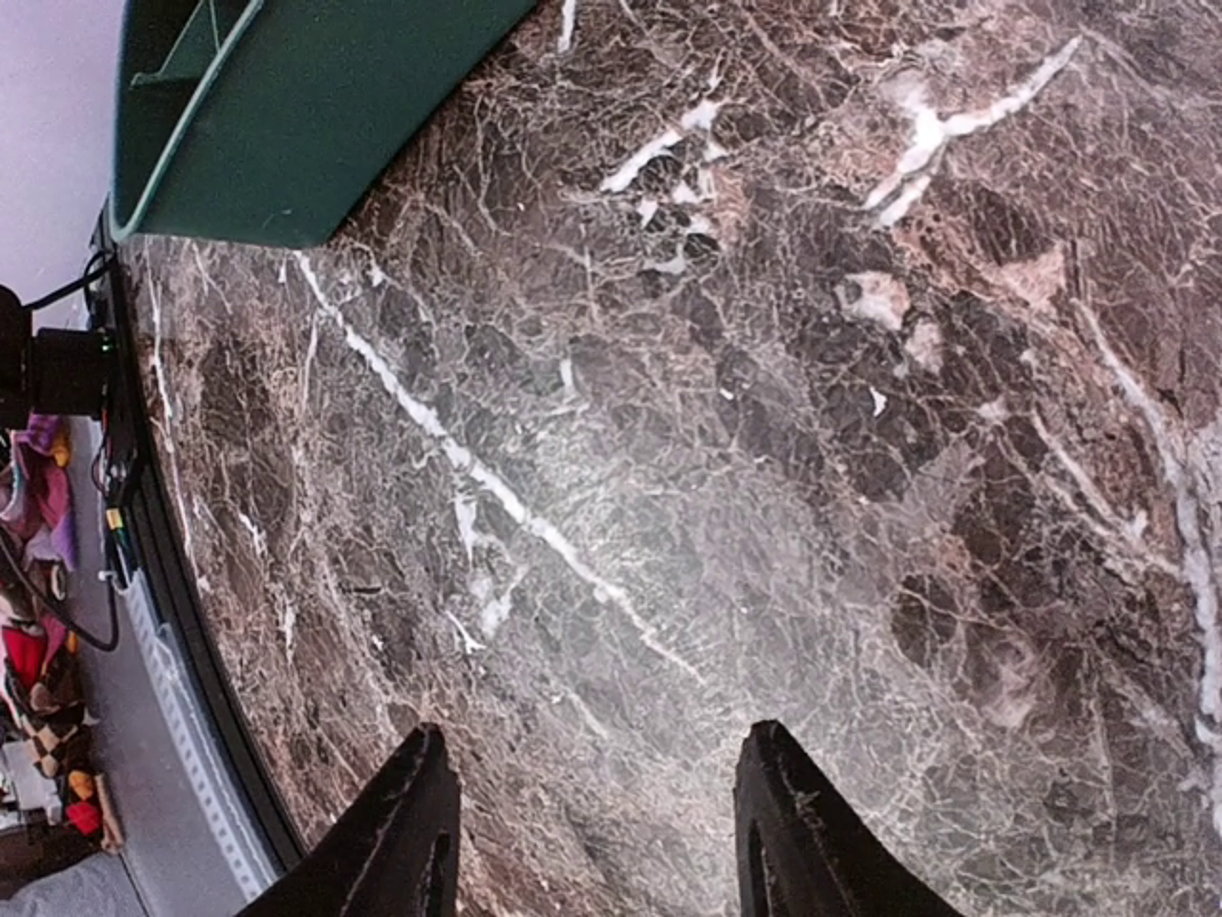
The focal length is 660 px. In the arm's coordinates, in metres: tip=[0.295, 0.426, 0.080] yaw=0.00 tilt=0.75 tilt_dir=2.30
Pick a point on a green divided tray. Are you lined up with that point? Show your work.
Green divided tray: pixel (264, 109)
Where the gripper would land if it went straight down: (739, 693)
Gap right in the image ≈ -0.116 m
Gap up in the image ≈ 0.166 m
Image right, in the arm's axes = (cos(yaw), sin(yaw)) = (cos(0.00), sin(0.00)) = (1.000, 0.000)
Image up, in the arm's axes = (-sin(yaw), cos(yaw)) = (0.000, 1.000)
Move = gap right * image right + gap up * image up = -0.116 * (1.000, 0.000) + 0.166 * (0.000, 1.000) = (-0.116, 0.166) m
Goal = tip + move = (0.295, 0.426) + (-0.116, 0.166) = (0.179, 0.592) m
Distance to move = sqrt((-0.116)^2 + 0.166^2) = 0.203 m
Lined up (within 0.02 m)? 0.203 >= 0.02, so no
